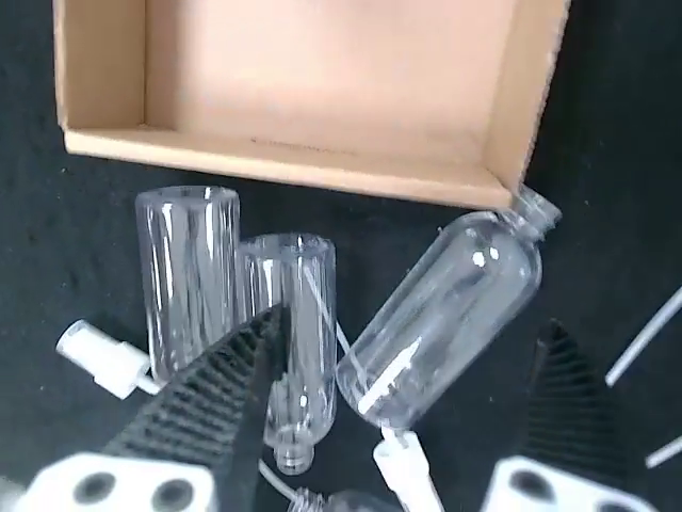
Prompt: hey which is further back, point (363, 178) or point (148, 201)
Response: Point (148, 201), by depth.

Prompt: Tell me the distance between point (403, 418) and point (91, 448).
Response: approx 0.184m

Prompt: Which one is farther, camera-wise: point (91, 448) or point (403, 418)?
Response: It would be point (91, 448).

Prompt: Could you tell me how far apart point (363, 178) and point (570, 315) really are?
Response: I'd say 0.122m.

Prompt: Measure the straight-line distance from point (646, 426) to point (254, 129).
Response: Roughly 0.223m.

Prompt: Need depth of point (646, 426) from the camera.
Response: Point (646, 426) sits about 0.223m away.

Prompt: What distance separates point (254, 129) from the camera?
Response: 0.208m from the camera.

Prompt: Distance of point (570, 315) from the lens?
Response: Estimated at 0.213m.

